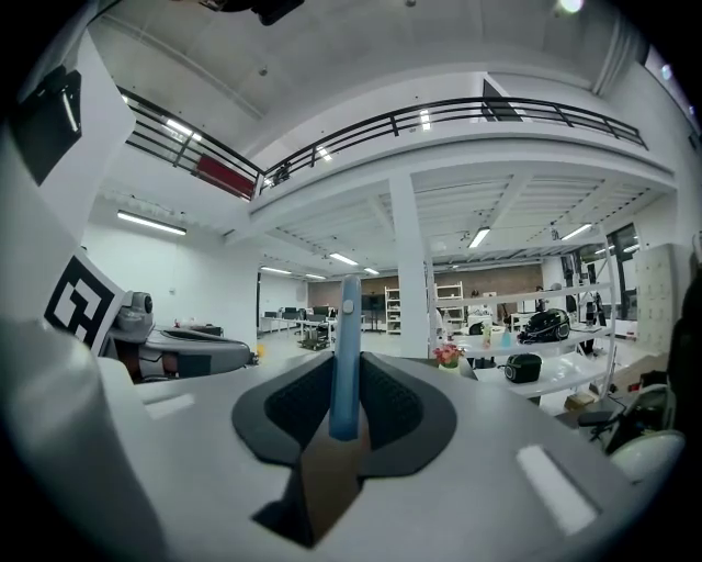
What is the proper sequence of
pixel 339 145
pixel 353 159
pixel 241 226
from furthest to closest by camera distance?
pixel 241 226 > pixel 339 145 > pixel 353 159

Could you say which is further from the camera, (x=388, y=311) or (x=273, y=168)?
(x=388, y=311)

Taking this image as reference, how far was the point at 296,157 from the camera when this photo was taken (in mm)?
2418

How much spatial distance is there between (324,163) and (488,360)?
4412 mm

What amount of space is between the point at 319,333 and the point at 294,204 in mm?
4108

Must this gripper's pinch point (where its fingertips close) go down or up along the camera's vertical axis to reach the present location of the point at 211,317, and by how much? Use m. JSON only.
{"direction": "down", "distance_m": 0.788}

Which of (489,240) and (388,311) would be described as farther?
(388,311)

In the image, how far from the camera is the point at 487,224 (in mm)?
2447

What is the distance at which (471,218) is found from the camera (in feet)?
8.206

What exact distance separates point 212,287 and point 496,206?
17.562ft

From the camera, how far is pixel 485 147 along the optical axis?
40.05 inches

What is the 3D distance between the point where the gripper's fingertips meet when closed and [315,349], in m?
4.650

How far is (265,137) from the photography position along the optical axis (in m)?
2.882

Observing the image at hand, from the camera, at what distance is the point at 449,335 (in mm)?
1343

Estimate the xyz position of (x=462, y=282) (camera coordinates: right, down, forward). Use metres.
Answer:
(3.529, 0.200, 4.701)

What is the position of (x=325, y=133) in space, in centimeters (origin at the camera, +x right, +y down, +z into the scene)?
(-75.6, -415.9, 391.7)

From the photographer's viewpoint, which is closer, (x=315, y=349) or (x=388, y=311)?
(x=315, y=349)

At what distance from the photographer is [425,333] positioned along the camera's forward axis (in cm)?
113.8

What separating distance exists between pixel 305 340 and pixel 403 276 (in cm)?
422.9

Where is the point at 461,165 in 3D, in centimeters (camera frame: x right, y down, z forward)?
(95.7, -96.9, 112.8)

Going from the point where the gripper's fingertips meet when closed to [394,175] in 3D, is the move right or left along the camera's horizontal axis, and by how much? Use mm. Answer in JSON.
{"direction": "right", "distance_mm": 407}

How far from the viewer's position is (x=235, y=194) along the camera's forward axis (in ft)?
7.848

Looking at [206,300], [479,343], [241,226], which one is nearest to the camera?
[479,343]

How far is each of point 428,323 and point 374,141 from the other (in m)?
2.248

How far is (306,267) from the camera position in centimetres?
493.6

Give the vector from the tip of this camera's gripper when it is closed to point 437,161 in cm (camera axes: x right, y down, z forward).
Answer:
(77.4, -107.6, 110.7)

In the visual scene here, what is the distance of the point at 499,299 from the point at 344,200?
1755mm
